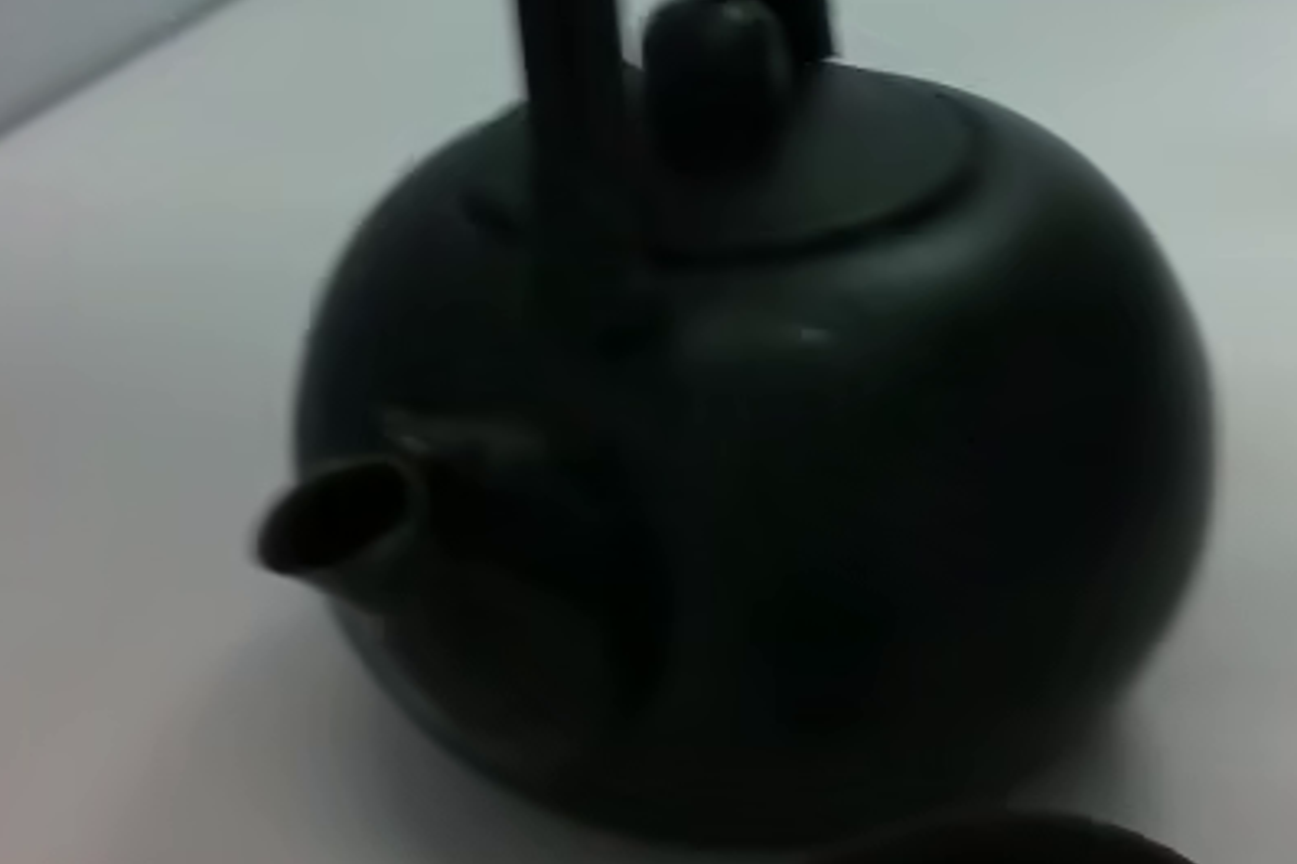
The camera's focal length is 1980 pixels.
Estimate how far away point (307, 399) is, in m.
0.280
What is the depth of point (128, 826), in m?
0.291
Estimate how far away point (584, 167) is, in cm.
23.7
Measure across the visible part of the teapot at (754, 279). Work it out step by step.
Real span ≈ 11.4 cm
Opposite edges: (432, 160), (1212, 448)
Apparent span = √((1212 − 432)² + (448 − 160)²) = 831 px
